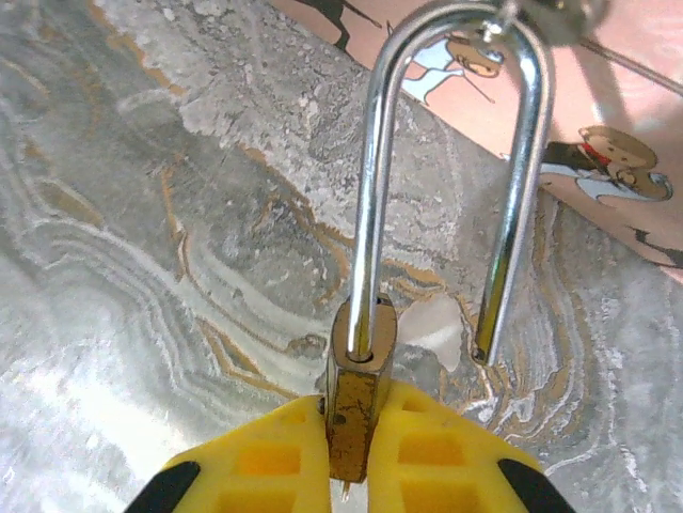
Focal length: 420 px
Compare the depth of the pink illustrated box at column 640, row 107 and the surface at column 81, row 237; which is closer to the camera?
pink illustrated box at column 640, row 107
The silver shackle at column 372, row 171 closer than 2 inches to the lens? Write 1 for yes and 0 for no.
0
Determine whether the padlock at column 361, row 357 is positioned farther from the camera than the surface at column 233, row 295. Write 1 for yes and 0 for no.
0
